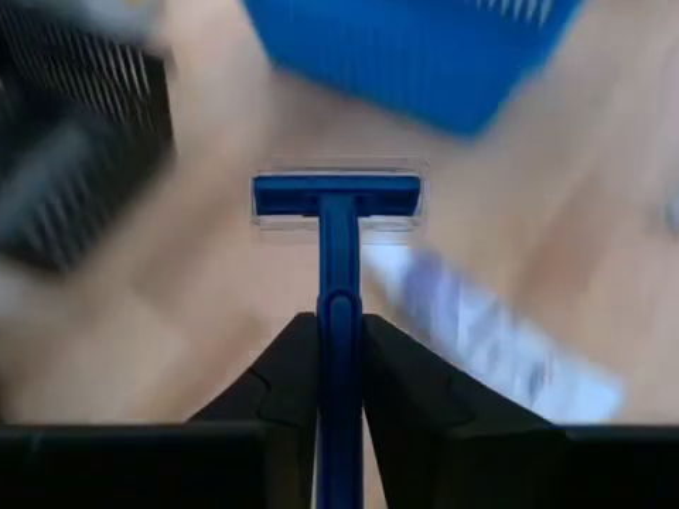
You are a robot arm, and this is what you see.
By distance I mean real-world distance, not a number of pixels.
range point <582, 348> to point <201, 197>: 17 centimeters.
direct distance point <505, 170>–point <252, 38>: 16 centimeters.
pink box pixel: No pink box in view.
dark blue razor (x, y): <335, 212>
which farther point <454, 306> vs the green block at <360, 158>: Not in the image.
